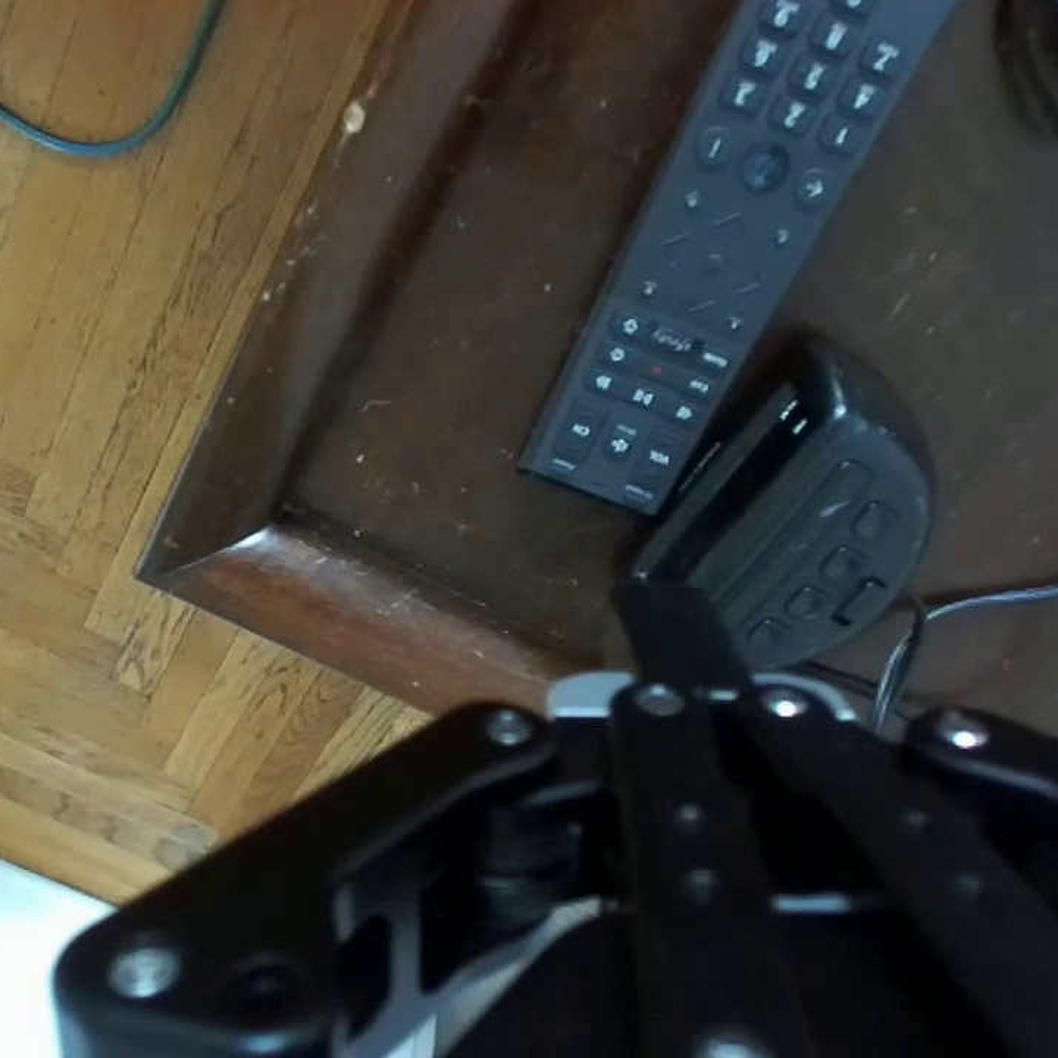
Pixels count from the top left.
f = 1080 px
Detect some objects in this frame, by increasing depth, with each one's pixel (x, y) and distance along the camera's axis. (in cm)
black remote control: [794, 96]; 26.1 cm
black electronic device: [801, 528]; 30.0 cm

